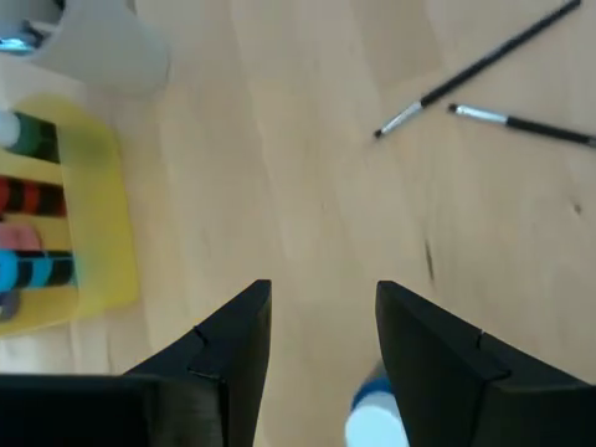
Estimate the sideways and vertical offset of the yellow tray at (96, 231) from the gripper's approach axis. left 0.161 m; down 0.056 m
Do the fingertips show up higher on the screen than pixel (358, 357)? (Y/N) Y
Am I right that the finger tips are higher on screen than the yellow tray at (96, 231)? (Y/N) N
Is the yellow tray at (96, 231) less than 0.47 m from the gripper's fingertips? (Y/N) Y
